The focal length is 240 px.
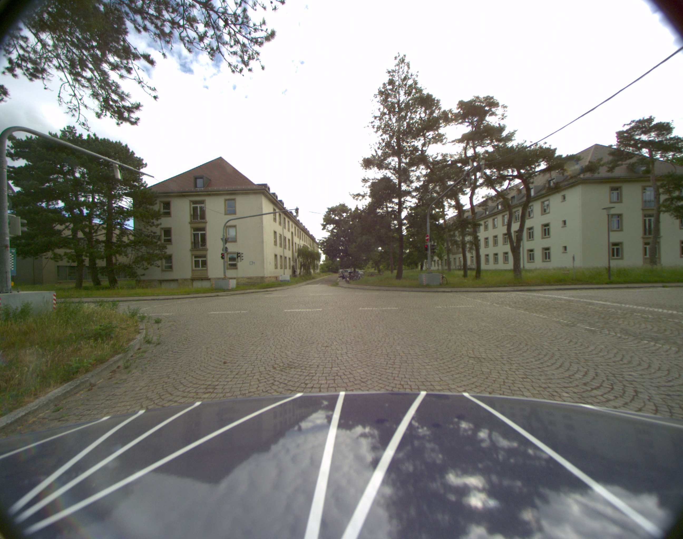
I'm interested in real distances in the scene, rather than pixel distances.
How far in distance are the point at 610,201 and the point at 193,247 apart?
53.1m

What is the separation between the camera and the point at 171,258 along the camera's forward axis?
30732mm

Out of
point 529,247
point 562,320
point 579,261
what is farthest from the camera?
point 529,247

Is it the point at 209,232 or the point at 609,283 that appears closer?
the point at 609,283

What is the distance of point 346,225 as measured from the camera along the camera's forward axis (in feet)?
125

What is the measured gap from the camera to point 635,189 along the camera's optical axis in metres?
29.8

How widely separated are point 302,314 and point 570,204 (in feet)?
131

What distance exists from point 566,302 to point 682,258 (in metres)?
37.9

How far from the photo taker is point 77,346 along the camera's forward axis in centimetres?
471

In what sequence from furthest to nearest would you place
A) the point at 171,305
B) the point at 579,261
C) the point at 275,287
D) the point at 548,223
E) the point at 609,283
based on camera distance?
the point at 548,223 → the point at 579,261 → the point at 275,287 → the point at 609,283 → the point at 171,305

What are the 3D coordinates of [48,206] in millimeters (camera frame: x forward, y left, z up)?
(25649, 31513, 6961)

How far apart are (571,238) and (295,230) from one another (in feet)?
144

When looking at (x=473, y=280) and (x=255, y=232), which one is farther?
(x=255, y=232)

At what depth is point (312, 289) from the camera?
21381mm

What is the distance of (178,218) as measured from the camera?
30.7 m

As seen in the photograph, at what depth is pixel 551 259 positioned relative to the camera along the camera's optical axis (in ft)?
113

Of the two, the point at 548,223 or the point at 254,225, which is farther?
the point at 548,223

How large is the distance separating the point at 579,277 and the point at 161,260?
38506 millimetres

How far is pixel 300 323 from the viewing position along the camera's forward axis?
768 cm

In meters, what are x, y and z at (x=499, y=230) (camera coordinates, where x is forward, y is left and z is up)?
(46.18, -30.15, 7.93)

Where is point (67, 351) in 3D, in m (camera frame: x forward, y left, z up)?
(4.83, 5.54, -1.59)

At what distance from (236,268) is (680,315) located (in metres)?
33.7

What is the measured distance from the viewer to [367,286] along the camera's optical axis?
22.4 meters
